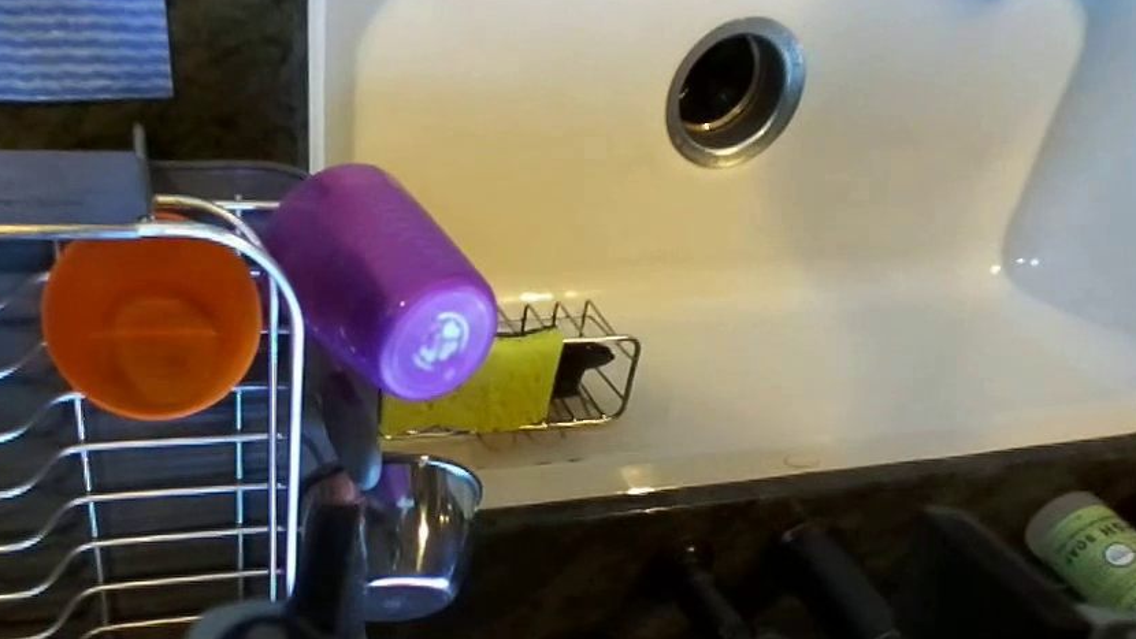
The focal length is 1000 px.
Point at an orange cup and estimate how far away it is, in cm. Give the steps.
Position in the image: (153, 330)
Edge pixels: (41, 329), (262, 329)
Apparent size = 262 − 41 = 221 px
Physical size ≈ 7.8 cm
Distance = focal length × physical size / apparent size = 1000 × 7.8 / 221 = 35.3 cm
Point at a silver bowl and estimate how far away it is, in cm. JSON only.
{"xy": [427, 531], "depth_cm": 44.6}
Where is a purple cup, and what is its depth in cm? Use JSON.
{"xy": [383, 283], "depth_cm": 36.9}
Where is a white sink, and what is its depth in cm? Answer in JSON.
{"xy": [787, 241], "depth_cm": 85.3}
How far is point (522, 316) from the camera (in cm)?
72.8
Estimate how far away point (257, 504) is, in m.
0.53
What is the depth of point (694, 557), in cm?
71.3
